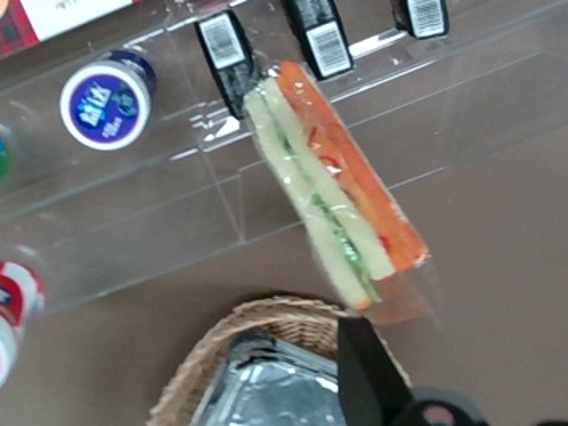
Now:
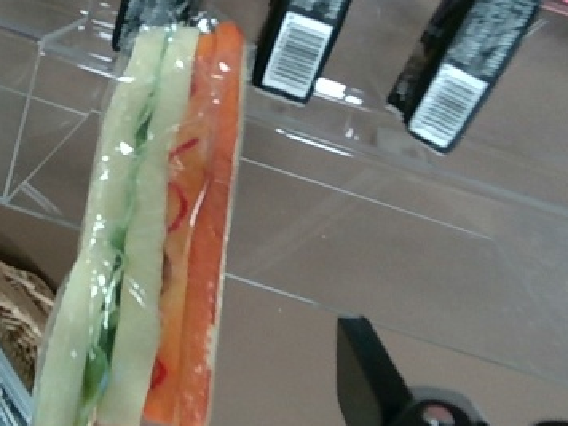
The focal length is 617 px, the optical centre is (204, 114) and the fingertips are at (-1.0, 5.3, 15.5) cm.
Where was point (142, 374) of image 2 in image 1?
[376, 245]
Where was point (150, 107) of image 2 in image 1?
[280, 131]
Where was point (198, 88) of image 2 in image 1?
[295, 104]
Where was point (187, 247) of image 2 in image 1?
[351, 178]
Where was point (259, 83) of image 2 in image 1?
[322, 77]
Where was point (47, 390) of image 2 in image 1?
[339, 281]
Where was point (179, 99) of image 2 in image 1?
[290, 116]
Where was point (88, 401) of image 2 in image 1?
[361, 274]
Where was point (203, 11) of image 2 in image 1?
[267, 66]
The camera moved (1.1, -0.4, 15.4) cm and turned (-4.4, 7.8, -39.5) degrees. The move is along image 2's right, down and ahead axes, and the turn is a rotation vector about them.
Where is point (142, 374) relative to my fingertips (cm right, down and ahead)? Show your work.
Same point in image 1: (376, 245)
Lens distortion: small
Corrected for the turn = (376, 245) rotated by (4.4, -7.8, 39.5) degrees = (191, 247)
Parallax in y = 247 - 374 = -127 px
Pixels from centre = 247 - 114 = 133 px
Depth = (focal length · move down - pixels from centre · move ahead) / parallax = (617 · (-0.4) - 133 · 15.4) / (-127) = (-246.8 - 2048.2) / (-127) = -2295 / (-127) = 18.1 cm
Right of the camera = (x - centre x) · depth / focal length = (142 - 204) · 18.1 / 617 = -1.8 cm
Down from the camera = (y - centre y) · depth / focal length = (374 - 114) · 18.1 / 617 = 7.6 cm
Offset = (right, down, depth) - fingertips = (-1.8, 7.6, 18.1) - (-1.0, 5.3, 15.5) = (-0.8, 2.3, 2.6) cm
Is that point where the fingertips would close? no
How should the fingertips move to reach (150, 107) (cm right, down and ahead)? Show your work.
Same point in image 1: (280, 131)
Lens distortion: small
Corrected for the turn = (280, 131) rotated by (4.4, -7.8, 39.5) degrees = (190, 104)
Parallax in x = 190 - 150 = 40 px
Pixels from centre = 190 - 204 = -14 px
Depth = (focal length · move right - pixels from centre · move ahead) / parallax = (617 · 1.1 - (-14) · 15.4) / 40 = (678.7 - (-215.6)) / 40 = 894.3 / 40 = 22.4 cm
Right of the camera = (x - centre x) · depth / focal length = (150 - 204) · 22.4 / 617 = -2.0 cm
Down from the camera = (y - centre y) · depth / focal length = (107 - 114) · 22.4 / 617 = -0.3 cm
Offset = (right, down, depth) - fingertips = (-2.0, -0.3, 22.4) - (-1.0, 5.3, 15.5) = (-1.0, -5.6, 6.9) cm
Is that point where the fingertips would close? no
